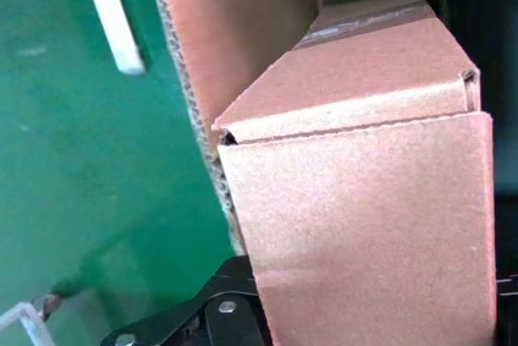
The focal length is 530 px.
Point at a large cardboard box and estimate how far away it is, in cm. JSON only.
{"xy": [356, 131], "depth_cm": 10.3}
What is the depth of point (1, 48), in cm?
112.6
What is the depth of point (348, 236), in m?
0.114
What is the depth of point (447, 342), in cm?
12.5
